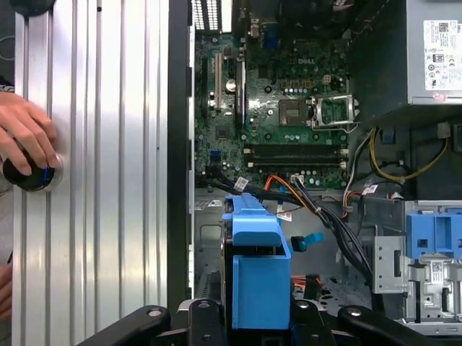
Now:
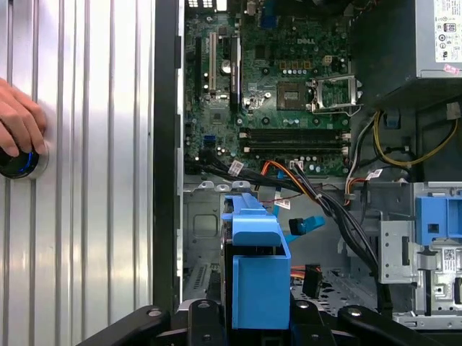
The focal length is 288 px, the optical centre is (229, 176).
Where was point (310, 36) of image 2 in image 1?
[310, 56]
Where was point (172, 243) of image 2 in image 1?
[184, 257]
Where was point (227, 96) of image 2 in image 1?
[231, 113]
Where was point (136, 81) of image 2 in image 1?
[145, 98]
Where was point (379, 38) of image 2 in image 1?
[374, 62]
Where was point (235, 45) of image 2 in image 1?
[240, 67]
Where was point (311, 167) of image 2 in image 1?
[311, 181]
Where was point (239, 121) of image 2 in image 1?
[243, 137]
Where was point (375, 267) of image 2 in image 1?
[369, 277]
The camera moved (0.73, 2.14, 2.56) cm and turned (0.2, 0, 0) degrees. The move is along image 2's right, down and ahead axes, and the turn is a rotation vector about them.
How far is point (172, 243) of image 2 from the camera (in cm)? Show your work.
Match in image 1: (184, 257)
Lens distortion: small
With the camera's turn undone = (184, 257) rotated by (-0.2, 0, 0) degrees = (184, 258)
Disparity in y = 258 − 243 = 15 px
Pixels from centre = 258 − 176 = 82 px
Depth = (focal length × move down − pixels from centre × move ahead) ÷ disparity = (288 × 2.14 − 82 × 2.56) ÷ 15 = (616.32 − 209.92) ÷ 15 = 406.4 ÷ 15 = 27.1 cm
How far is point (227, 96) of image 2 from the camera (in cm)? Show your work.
Match in image 1: (231, 113)
Lens distortion: small
With the camera's turn undone = (231, 113) rotated by (-0.2, 0, 0) degrees = (231, 114)
Disparity in y = 114 − 96 = 18 px
Pixels from centre = 114 − 176 = -62 px
Depth = (focal length × move down − pixels from centre × move ahead) ÷ disparity = (288 × 2.14 − (-62) × 2.56) ÷ 18 = (616.32 − (-158.72)) ÷ 18 = 775.04 ÷ 18 = 43.1 cm
